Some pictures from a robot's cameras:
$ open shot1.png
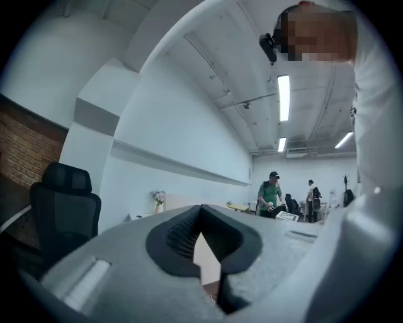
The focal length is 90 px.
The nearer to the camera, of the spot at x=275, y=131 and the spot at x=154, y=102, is the spot at x=154, y=102.
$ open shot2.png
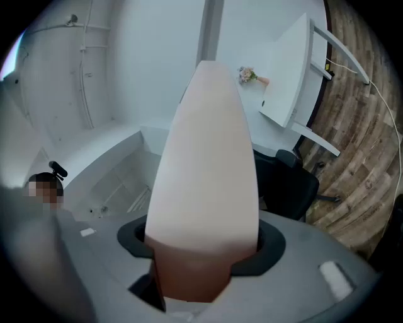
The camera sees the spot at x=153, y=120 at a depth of 3.9 feet.
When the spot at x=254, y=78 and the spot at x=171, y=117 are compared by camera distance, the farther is the spot at x=171, y=117.
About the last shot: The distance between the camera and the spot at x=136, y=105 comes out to 3.6 feet.
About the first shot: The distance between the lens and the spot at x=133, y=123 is 2.7 feet.
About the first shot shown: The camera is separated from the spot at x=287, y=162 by 12.5 feet.
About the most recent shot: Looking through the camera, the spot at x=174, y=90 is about 2.9 feet away.
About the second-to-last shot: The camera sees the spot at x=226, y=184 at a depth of 8.4 feet.
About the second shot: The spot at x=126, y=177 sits 6.7 feet from the camera.
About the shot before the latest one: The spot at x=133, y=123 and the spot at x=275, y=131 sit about 13.3 feet from each other.
